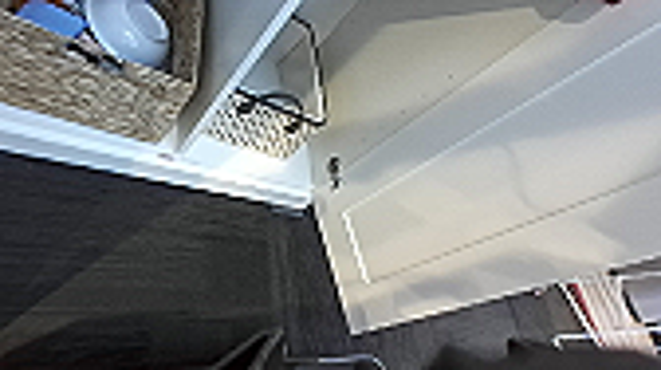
Question: The spot at pixel column 194, row 155 vs the woven basket at column 92, row 84: is the first one nearer the camera?
Answer: no

Question: How far is the white bowl at column 131, row 25 from me, looking through this camera?
Answer: 74.3 centimetres

Question: What is the Euclidean distance between the spot at pixel column 363, row 293 and the white bowl at column 131, row 25?
Answer: 80.5 centimetres

Question: How much farther away does the spot at pixel column 363, row 293 sit than the spot at pixel column 37, row 135?
Answer: 24.5 centimetres

Question: Tell me how far into the scene the spot at pixel column 320, row 159 sits, measured from the camera.
Answer: 106.2 centimetres

